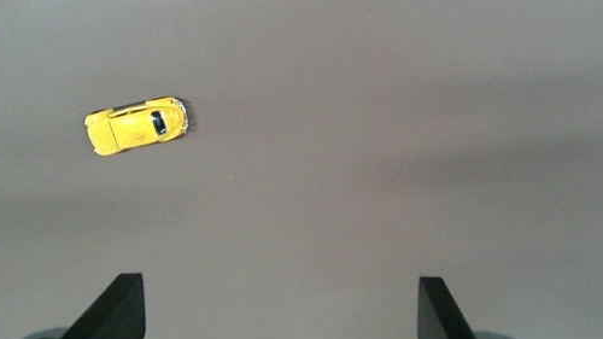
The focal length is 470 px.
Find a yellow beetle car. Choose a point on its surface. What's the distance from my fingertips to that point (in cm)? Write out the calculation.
Where the fingertips would meet: at (285, 286), depth ~ 16.4 cm
Yellow beetle car: at (162, 120), depth ~ 48.7 cm
Forward = object depth - fingertip depth = 48.7 - 16.4 = 32.3 cm
Right of the fingertips ~ -15.0 cm
Down from the fingertips ~ -5.6 cm
Total distance = sqrt(forward**2 + right**2 + down**2) = sqrt(32.3**2 + (-15.0)**2 + (-5.6)**2) = 36.1 cm
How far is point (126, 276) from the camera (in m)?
0.145
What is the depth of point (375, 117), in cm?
51.6
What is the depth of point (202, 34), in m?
0.495
